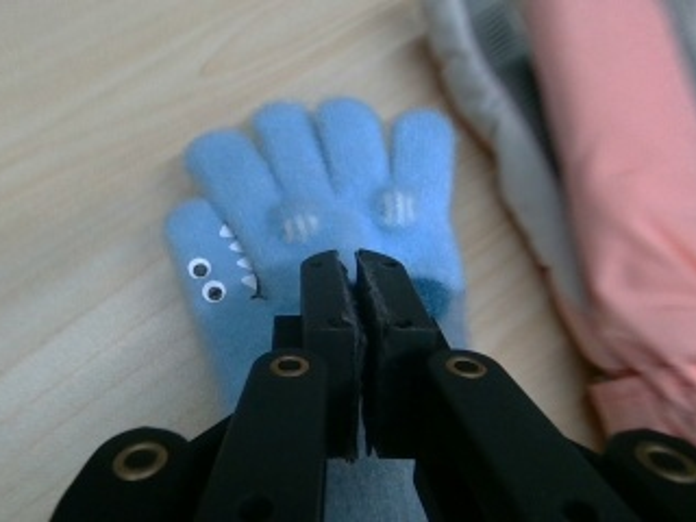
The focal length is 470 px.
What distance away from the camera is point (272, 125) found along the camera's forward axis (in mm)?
140

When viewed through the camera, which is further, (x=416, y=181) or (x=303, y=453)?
(x=416, y=181)

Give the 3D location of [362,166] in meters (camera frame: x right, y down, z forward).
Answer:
(0.004, -0.027, 0.135)

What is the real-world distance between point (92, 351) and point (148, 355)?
1.5cm

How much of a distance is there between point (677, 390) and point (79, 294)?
0.15 metres

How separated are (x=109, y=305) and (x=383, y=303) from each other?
0.09m

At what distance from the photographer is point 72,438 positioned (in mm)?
115

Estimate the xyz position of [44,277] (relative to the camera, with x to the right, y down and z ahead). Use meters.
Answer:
(-0.087, 0.005, 0.127)

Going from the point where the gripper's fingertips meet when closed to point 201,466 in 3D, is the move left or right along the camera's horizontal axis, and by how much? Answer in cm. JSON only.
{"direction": "left", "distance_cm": 1.9}

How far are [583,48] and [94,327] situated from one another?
0.482 feet

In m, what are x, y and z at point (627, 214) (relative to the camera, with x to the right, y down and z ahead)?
(0.064, -0.011, 0.114)

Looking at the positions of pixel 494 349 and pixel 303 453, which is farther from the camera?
pixel 494 349

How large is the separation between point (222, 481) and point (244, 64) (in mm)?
149

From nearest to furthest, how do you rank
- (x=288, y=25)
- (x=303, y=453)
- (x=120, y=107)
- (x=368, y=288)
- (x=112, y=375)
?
(x=303, y=453) < (x=368, y=288) < (x=112, y=375) < (x=120, y=107) < (x=288, y=25)

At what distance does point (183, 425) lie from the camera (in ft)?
0.39

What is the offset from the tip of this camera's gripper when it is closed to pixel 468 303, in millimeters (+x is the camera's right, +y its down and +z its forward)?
(35, 6, 30)

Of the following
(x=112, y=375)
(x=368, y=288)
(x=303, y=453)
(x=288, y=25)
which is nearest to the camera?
(x=303, y=453)

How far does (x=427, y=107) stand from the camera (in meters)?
0.17

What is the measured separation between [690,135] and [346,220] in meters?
0.09

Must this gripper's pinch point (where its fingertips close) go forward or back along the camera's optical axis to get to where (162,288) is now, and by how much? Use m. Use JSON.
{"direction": "forward", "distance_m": 0.018}

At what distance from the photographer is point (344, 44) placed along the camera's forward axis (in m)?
0.17

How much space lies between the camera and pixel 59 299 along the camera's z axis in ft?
0.41

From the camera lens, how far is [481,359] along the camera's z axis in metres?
0.08

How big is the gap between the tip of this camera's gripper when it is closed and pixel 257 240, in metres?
0.03

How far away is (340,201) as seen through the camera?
130 millimetres

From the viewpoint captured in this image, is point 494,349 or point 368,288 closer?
point 368,288

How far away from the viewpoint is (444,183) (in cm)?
14.0
